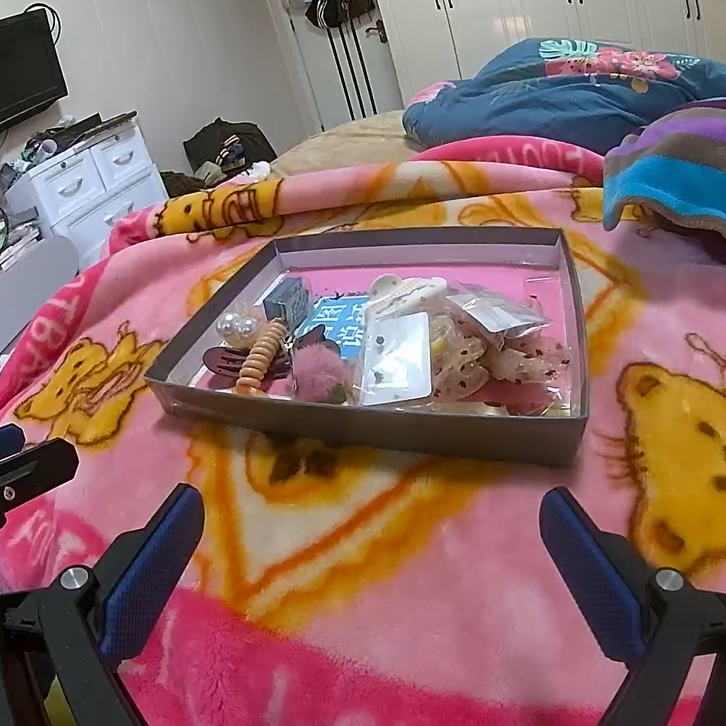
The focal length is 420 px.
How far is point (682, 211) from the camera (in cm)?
24.7
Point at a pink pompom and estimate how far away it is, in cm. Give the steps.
Position in the image: (320, 373)
Edges: (293, 373), (346, 373)
Size in pixels = 346 - 293 = 53 px
Physical size ~ 3.4 cm
Distance from the camera = focal length * physical size / size in pixels = 420 * 3.4 / 53 = 26.9 cm
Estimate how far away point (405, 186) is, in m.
0.494
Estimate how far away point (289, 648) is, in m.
0.163
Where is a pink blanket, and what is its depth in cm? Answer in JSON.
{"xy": [369, 634], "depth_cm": 16.3}
